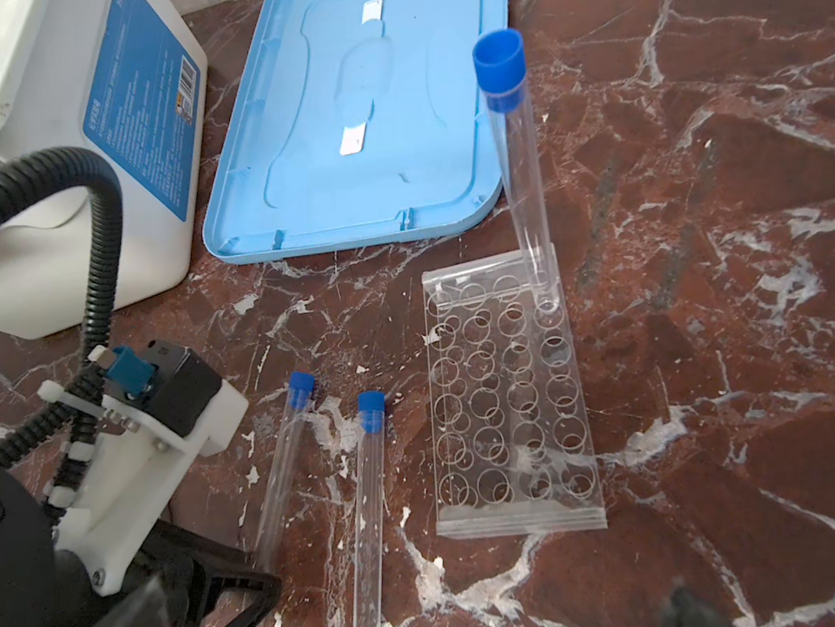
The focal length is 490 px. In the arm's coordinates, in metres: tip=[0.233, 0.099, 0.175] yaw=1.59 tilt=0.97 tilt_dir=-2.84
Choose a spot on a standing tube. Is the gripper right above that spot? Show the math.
Standing tube: pixel (521, 175)
Where the gripper would land: (534, 592)
Error right in the image ≈ 0.028 m (measured parallel to the ground, though from here the point appears left of the landing spot)
Error up in the image ≈ 0.134 m
Image right, in the arm's axes = (cos(yaw), sin(yaw)) = (cos(1.59), sin(1.59)) = (-0.019, 1.000)
Image up, in the arm's axes = (-sin(yaw), cos(yaw)) = (-1.000, -0.019)
Move = error right · image right + error up · image up = 0.028 · (-0.019, 1.000) + 0.134 · (-1.000, -0.019) = (-0.135, 0.025) m
Target = tip + move = (0.233, 0.099) + (-0.135, 0.025) = (0.098, 0.124) m
Length of the move = √((-0.135)² + 0.025²) = 0.137 m
Lined up (within 0.02 m)? 0.137 ≥ 0.02, so no
